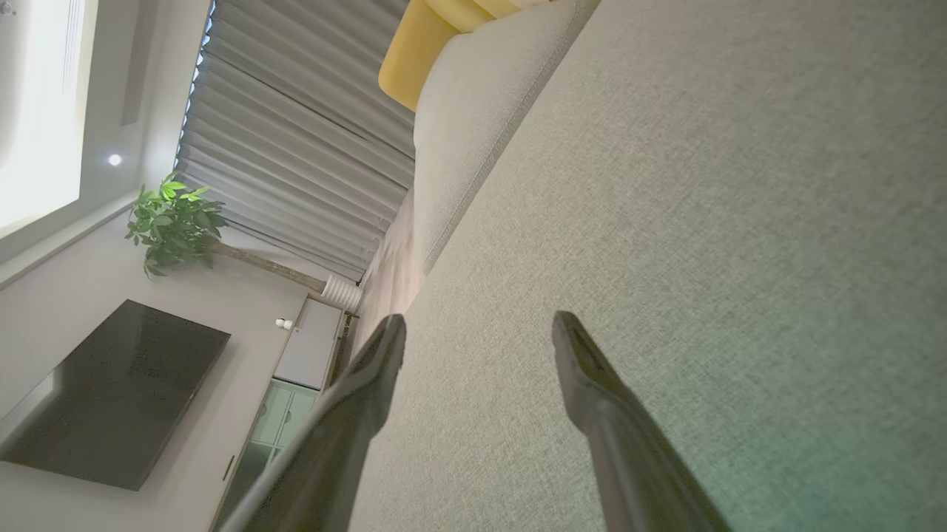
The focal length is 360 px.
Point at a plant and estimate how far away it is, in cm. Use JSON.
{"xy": [174, 221], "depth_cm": 295.7}
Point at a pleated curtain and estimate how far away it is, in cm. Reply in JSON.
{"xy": [295, 162], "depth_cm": 363.0}
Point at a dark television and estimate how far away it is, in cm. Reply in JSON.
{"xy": [111, 391], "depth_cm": 204.7}
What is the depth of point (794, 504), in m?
0.100
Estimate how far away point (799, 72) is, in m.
0.134
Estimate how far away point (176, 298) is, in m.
2.884
